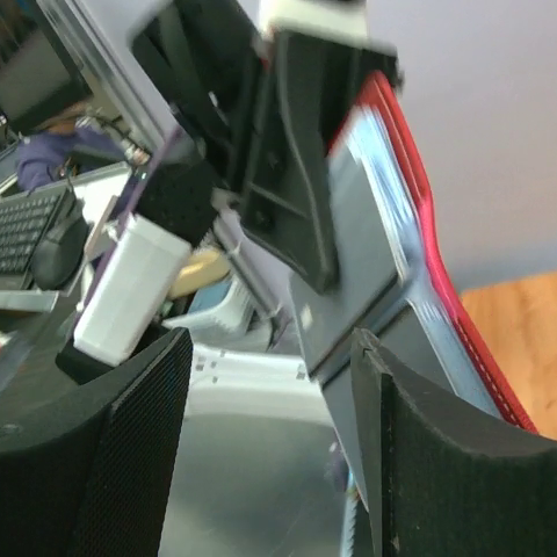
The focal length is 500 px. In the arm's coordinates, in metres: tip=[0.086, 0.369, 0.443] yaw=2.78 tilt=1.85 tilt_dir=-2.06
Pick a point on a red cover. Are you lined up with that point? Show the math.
Red cover: at (376, 99)
Going straight down, the gripper lands: below the image
Error right in the image ≈ 0.056 m
Error up in the image ≈ 0.082 m
Image right, in the arm's axes = (cos(yaw), sin(yaw)) = (cos(2.78), sin(2.78)) = (-0.935, 0.354)
Image up, in the arm's axes = (-sin(yaw), cos(yaw)) = (-0.354, -0.935)
Move = error right × image right + error up × image up = 0.056 × (-0.935, 0.354) + 0.082 × (-0.354, -0.935) = (-0.081, -0.057) m
New position = tip + move = (0.086, 0.369) + (-0.081, -0.057) = (0.005, 0.312) m
Distance to move = √((-0.081)² + (-0.057)²) = 0.099 m
Lined up (within 0.02 m)? 0.099 ≥ 0.02, so no
